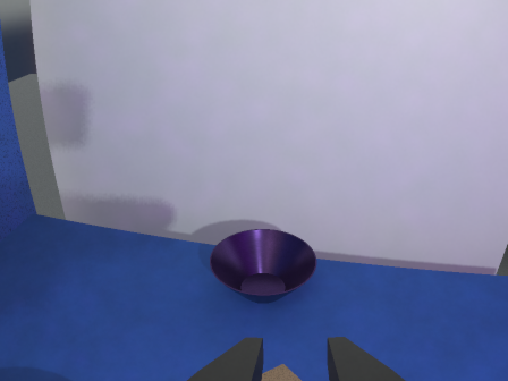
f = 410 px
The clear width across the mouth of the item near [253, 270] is 14.5cm.
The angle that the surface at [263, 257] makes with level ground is 52 degrees.
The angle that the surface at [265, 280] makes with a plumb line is 90 degrees.
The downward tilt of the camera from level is 29 degrees.
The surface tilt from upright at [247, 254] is 38 degrees.
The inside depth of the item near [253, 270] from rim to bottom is 5.3cm.
